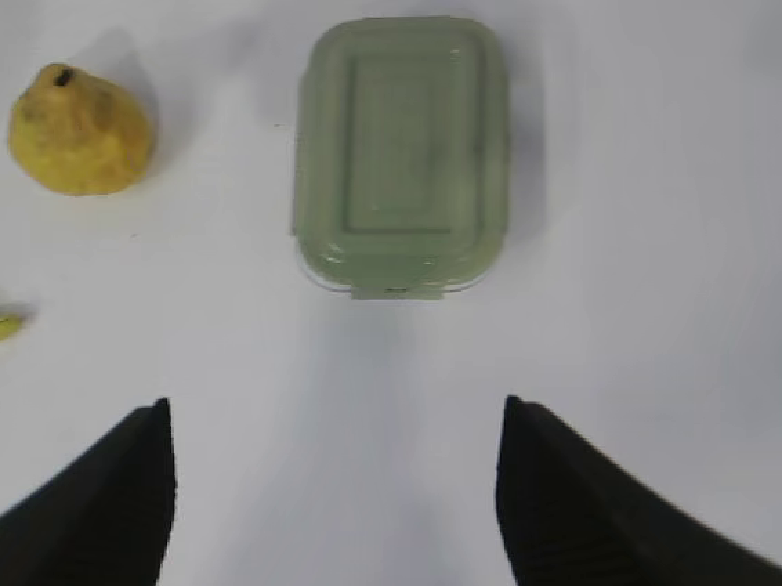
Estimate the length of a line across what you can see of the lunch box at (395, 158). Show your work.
Physical size ≈ 10.7 cm
Opposite edges: (294, 158), (510, 158)
Apparent size = 510 − 294 = 216 px
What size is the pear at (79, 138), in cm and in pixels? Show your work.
Physical size ≈ 6.5 cm
Opposite edges: (57, 191), (104, 81)
Apparent size = √((104 − 57)² + (191 − 81)²) = 120 px
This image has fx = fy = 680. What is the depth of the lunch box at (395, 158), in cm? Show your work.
Depth = focal length × physical size ÷ apparent size = 680 × 10.7 ÷ 216 = 33.7 cm
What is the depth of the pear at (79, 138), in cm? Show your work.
Depth = focal length × physical size ÷ apparent size = 680 × 6.5 ÷ 120 = 36.8 cm
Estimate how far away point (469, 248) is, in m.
0.32
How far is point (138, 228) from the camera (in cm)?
39.9
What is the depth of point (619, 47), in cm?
40.0
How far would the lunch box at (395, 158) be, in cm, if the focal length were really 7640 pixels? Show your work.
Depth = focal length × physical size ÷ apparent size = 7640 × 10.7 ÷ 216 = 378.5 cm
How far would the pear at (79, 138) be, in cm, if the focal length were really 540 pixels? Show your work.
Depth = focal length × physical size ÷ apparent size = 540 × 6.5 ÷ 120 = 29.2 cm
